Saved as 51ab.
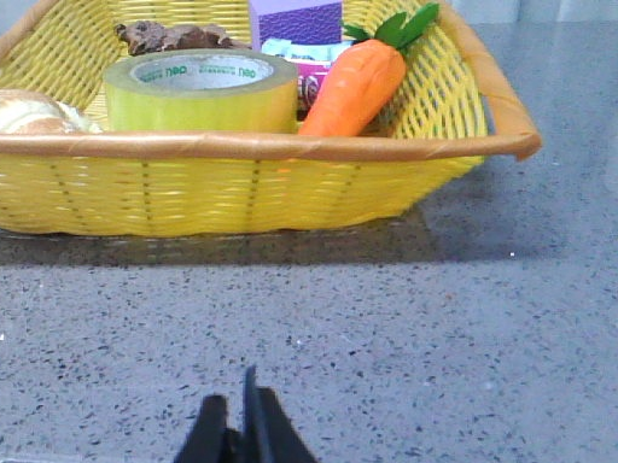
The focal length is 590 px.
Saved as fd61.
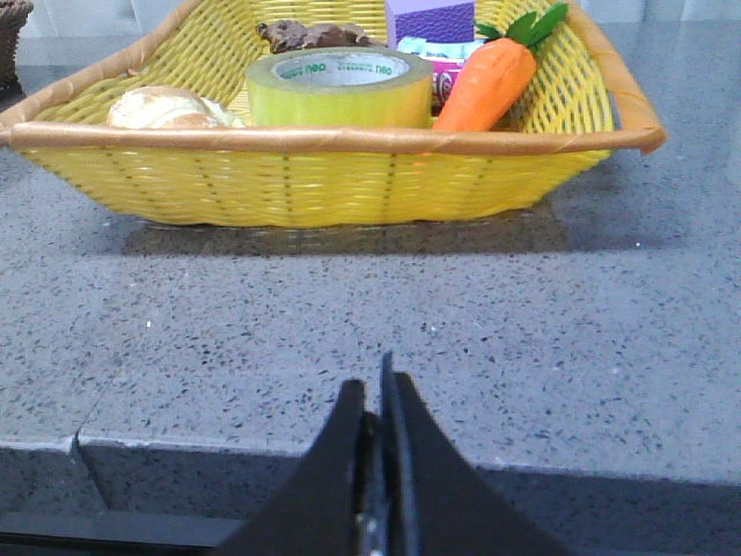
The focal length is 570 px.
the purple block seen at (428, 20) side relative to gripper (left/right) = right
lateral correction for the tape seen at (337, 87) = left
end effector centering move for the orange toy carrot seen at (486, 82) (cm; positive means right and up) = [+6.2, +5.4]
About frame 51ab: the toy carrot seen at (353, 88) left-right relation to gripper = right
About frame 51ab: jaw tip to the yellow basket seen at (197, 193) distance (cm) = 15.6
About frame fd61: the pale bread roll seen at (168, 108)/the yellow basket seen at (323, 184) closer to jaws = yellow basket
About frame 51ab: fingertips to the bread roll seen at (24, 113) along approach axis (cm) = 19.4
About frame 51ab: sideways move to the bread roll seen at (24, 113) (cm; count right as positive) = -10.1
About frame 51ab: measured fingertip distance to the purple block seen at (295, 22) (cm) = 37.0
